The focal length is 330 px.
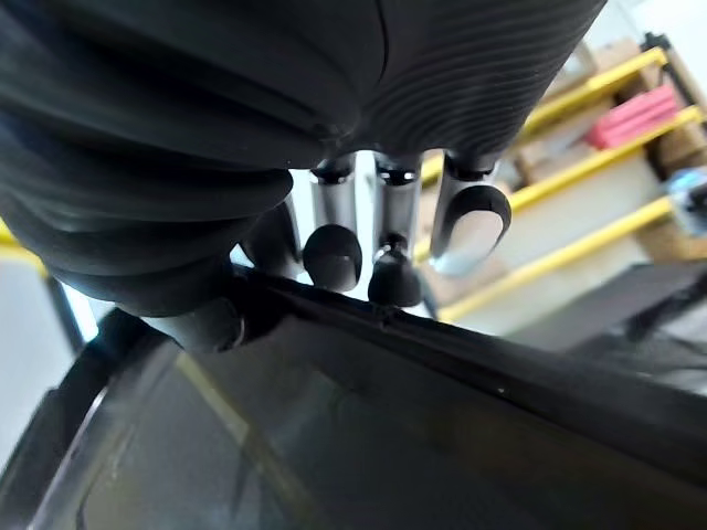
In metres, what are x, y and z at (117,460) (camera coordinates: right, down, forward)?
(-0.078, 0.063, 0.114)

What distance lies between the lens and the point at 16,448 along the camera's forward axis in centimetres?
12.3

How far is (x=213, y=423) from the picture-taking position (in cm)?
10.1

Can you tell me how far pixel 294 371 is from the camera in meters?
0.091

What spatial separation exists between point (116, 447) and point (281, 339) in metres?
0.079

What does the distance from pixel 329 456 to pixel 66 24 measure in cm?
8.5

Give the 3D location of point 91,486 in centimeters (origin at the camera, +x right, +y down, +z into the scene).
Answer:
(-8.8, 7.2, 11.4)

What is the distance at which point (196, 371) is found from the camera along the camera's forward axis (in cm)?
11.1

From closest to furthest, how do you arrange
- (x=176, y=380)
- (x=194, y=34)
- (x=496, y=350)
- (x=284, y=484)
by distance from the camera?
(x=194, y=34)
(x=496, y=350)
(x=284, y=484)
(x=176, y=380)

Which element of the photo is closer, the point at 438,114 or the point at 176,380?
the point at 438,114

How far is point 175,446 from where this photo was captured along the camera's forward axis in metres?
0.110

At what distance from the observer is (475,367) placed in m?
0.061

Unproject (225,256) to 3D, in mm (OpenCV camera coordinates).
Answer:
(-28, -5, 77)

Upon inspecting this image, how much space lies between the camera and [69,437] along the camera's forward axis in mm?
120

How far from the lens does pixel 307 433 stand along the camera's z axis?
0.276 feet

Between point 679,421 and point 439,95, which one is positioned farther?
point 439,95

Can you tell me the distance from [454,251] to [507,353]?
0.068 metres

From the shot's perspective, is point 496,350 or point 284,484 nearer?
point 496,350

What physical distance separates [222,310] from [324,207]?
6.0cm

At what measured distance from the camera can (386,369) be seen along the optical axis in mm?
74

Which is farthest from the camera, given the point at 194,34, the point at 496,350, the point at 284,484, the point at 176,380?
the point at 176,380

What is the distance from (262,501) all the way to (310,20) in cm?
10.4
